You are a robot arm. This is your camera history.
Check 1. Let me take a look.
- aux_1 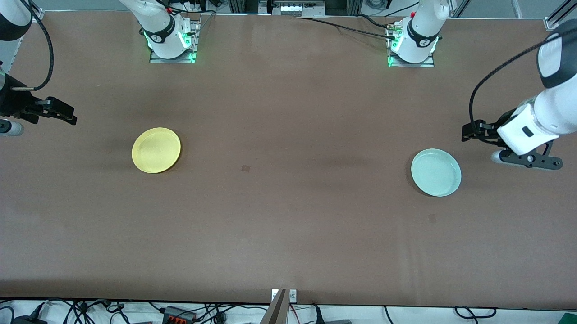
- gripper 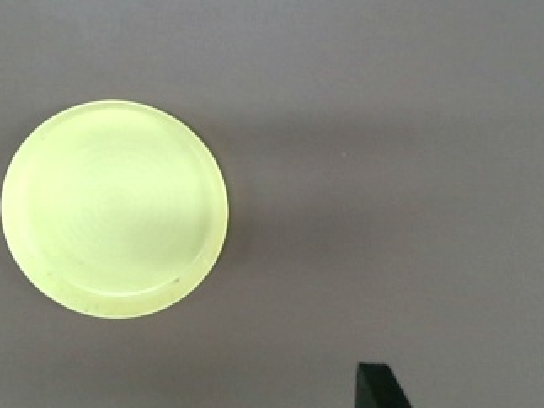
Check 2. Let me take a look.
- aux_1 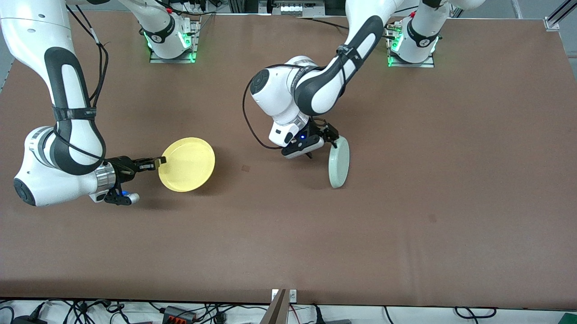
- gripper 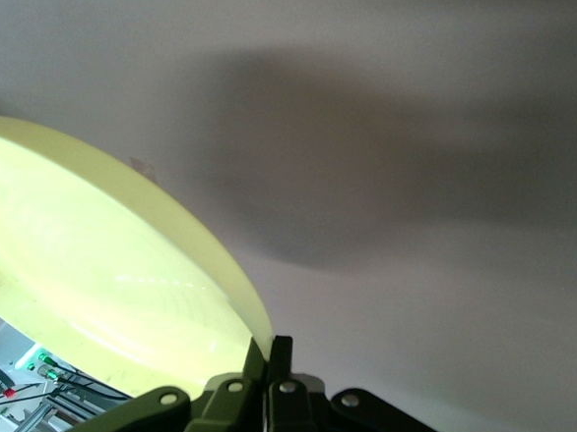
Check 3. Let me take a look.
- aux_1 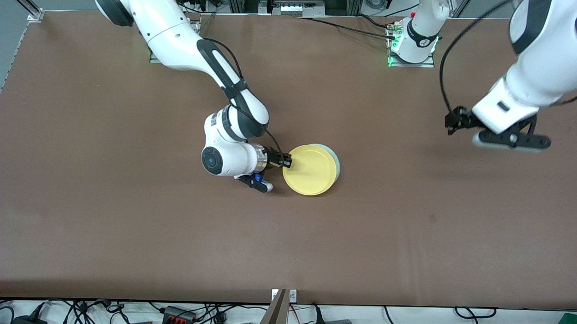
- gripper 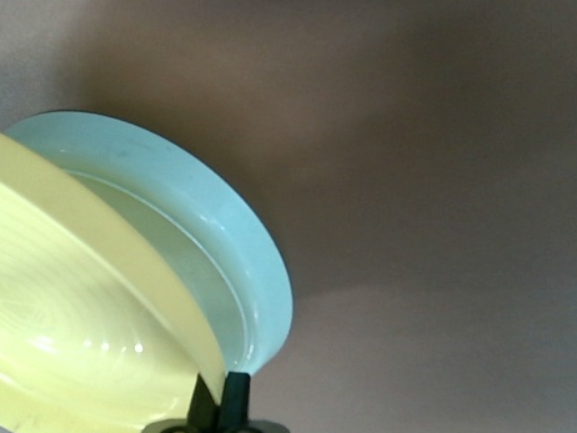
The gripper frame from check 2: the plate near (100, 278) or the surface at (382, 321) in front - The plate near (100, 278).
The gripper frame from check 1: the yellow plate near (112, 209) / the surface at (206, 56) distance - 15.1 cm.
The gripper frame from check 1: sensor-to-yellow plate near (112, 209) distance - 54.4 cm.
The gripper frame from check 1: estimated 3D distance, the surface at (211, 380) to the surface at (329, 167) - 21.8 cm.
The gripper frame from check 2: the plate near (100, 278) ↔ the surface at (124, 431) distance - 10.6 cm.
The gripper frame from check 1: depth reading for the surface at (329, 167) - 55.4 cm.
